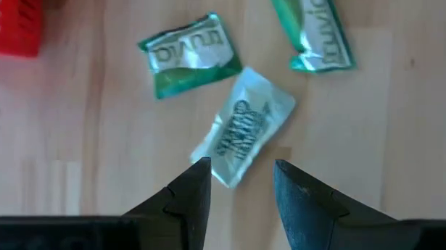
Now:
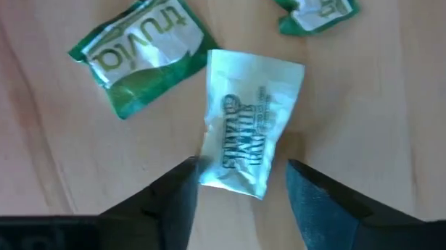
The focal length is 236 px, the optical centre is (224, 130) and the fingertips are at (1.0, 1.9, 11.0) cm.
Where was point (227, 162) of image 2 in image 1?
[220, 148]
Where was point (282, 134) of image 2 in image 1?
[268, 141]
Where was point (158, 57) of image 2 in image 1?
[196, 61]
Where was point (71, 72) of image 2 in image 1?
[135, 57]
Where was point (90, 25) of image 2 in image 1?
[158, 29]
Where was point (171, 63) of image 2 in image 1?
[204, 68]
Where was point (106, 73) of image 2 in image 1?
[158, 63]
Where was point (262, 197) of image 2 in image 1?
[234, 188]
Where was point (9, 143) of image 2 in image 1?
[77, 95]
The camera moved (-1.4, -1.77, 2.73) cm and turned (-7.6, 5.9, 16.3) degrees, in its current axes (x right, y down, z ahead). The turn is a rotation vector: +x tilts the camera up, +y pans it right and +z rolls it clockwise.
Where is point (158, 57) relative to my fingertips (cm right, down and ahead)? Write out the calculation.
Same point in image 1: (196, 61)
Lens distortion: small
Without the rotation = (196, 61) rotated by (7.6, -5.9, -16.3) degrees = (145, 39)
Shift in y = 39 - 57 = -18 px
Pixels from centre = 39 - 130 = -91 px
Depth = (focal length * move down - pixels from centre * move ahead) / shift = (236 * (-1.77) - (-91) * 2.73) / (-18) = (-417.72 - (-248.43)) / (-18) = -169.29 / (-18) = 9.4 cm
Right of the camera = (x - centre x) * depth / focal length = (158 - 224) * 9.4 / 236 = -2.6 cm
Down from the camera = (y - centre y) * depth / focal length = (57 - 130) * 9.4 / 236 = -2.9 cm
From the fingertips = (right, down, depth) - fingertips = (-2.6, -2.9, 9.4) - (1.0, 1.9, 11.0) = (-3.6, -4.8, -1.6) cm
Would the fingertips close on that exact spot? no
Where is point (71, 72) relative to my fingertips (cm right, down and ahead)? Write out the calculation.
Same point in image 1: (135, 57)
Lens distortion: small
Without the rotation = (135, 57) rotated by (7.6, -5.9, -16.3) degrees = (78, 52)
Shift in y = 52 - 72 = -20 px
Pixels from centre = 52 - 130 = -78 px
Depth = (focal length * move down - pixels from centre * move ahead) / shift = (236 * (-1.77) - (-78) * 2.73) / (-20) = (-417.72 - (-212.94)) / (-20) = -204.78 / (-20) = 10.2 cm
Right of the camera = (x - centre x) * depth / focal length = (71 - 224) * 10.2 / 236 = -6.6 cm
Down from the camera = (y - centre y) * depth / focal length = (72 - 130) * 10.2 / 236 = -2.5 cm
From the fingertips = (right, down, depth) - fingertips = (-6.6, -2.5, 10.2) - (1.0, 1.9, 11.0) = (-7.6, -4.4, -0.8) cm
Would the fingertips close on that exact spot? no
